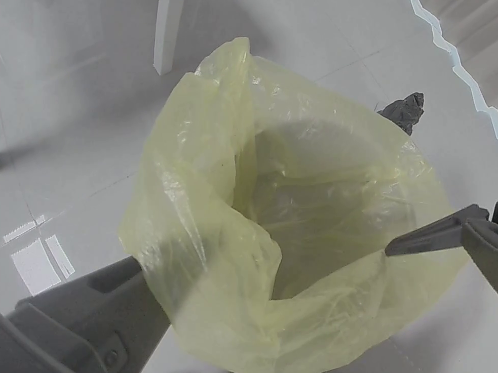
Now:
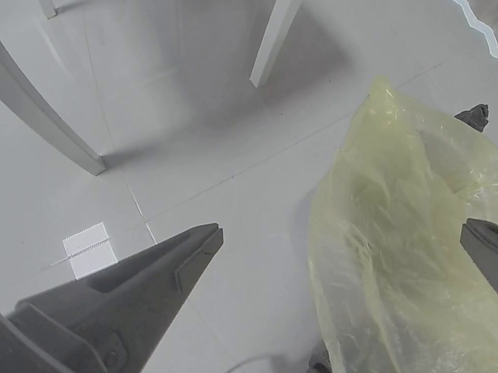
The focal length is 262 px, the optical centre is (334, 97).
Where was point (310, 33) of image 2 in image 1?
[231, 17]
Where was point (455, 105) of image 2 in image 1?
[391, 94]
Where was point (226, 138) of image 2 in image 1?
[123, 132]
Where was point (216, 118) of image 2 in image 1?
[113, 110]
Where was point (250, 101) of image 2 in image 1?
[152, 90]
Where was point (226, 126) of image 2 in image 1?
[124, 119]
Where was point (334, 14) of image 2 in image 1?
out of view
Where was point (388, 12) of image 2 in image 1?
out of view
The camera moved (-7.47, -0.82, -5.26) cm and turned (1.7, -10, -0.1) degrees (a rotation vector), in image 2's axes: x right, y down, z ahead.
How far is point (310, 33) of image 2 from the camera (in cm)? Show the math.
Same point in image 1: (231, 17)
Lens distortion: too large to triangulate
Estimated depth ≈ 66.6 cm
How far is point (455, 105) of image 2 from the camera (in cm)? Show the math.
Same point in image 1: (391, 94)
Lens distortion: too large to triangulate
Estimated depth ≈ 80.1 cm
